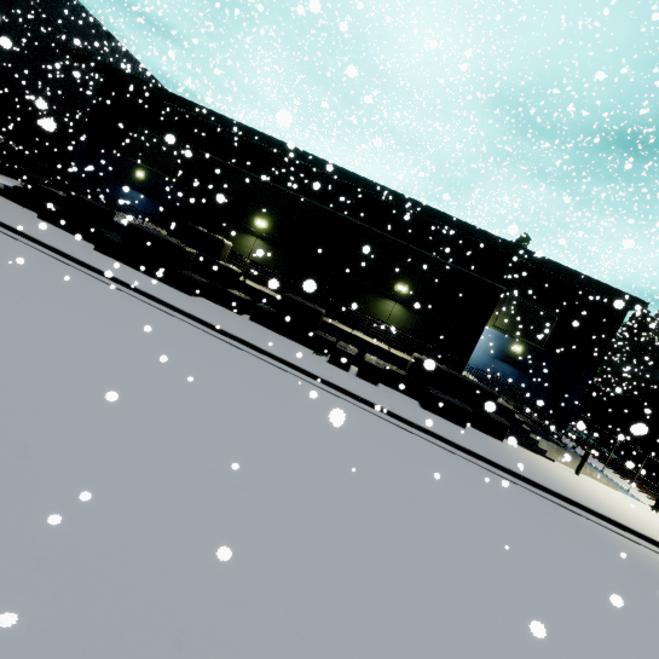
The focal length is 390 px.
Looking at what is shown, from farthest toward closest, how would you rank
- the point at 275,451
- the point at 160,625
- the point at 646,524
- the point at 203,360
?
the point at 646,524 → the point at 203,360 → the point at 275,451 → the point at 160,625

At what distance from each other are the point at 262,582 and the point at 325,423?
577cm

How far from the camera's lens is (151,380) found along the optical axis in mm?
8277

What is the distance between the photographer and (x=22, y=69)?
1181 inches

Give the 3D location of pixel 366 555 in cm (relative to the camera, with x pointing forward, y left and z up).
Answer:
(582, -57, -335)

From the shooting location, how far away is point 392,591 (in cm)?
532

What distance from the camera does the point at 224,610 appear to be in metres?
4.02

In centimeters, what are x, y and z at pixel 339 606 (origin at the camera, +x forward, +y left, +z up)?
(469, -13, -329)

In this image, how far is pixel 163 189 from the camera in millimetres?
29437

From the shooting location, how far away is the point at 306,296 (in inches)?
731

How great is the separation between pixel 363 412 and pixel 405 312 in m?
8.26

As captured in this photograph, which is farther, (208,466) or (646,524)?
(646,524)

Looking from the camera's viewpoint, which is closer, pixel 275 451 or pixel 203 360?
pixel 275 451

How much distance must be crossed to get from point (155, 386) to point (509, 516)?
29.4 feet

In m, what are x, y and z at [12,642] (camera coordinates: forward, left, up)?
(3.05, 2.36, -2.34)

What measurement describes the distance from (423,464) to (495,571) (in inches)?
144

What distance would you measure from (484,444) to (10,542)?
14.4m

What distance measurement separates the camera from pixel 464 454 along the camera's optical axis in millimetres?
13030

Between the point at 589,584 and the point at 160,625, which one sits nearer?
the point at 160,625

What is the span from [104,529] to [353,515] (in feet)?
12.6

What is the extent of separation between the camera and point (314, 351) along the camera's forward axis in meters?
17.5

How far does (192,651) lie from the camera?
11.6 feet

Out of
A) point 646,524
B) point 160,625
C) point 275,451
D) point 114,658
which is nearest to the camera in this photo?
point 114,658
